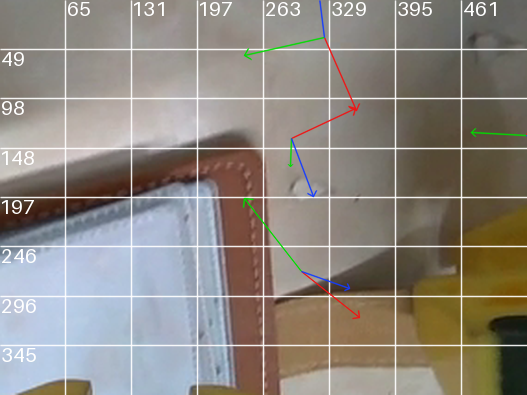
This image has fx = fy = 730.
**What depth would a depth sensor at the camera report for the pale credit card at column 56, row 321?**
13.0 cm

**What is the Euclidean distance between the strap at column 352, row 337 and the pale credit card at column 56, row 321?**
8.0 cm

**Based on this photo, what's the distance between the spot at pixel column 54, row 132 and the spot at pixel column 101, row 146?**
1.0 cm

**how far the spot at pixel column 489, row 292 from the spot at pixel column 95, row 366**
7.9 cm

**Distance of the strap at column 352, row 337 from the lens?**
18.4 cm

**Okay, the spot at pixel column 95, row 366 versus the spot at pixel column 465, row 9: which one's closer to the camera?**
the spot at pixel column 95, row 366

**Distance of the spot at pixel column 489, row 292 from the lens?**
15.4 cm

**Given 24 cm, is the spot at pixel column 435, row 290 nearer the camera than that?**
yes

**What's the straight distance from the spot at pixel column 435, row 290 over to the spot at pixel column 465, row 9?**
6.0 cm

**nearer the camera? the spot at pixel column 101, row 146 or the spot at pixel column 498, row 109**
the spot at pixel column 101, row 146

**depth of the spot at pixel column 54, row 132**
12.7 cm

